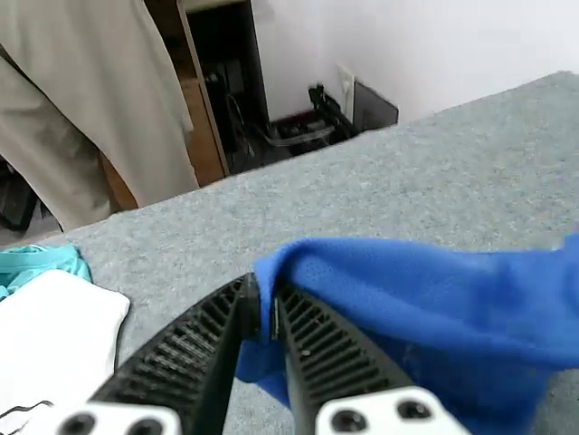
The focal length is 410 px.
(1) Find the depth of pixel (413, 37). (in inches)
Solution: It's roughly 40.3 inches from the lens.
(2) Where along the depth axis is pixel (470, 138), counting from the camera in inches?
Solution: About 23.7 inches from the camera.
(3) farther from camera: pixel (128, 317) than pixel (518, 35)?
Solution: no
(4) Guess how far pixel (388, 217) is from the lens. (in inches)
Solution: Roughly 20.3 inches from the viewpoint.
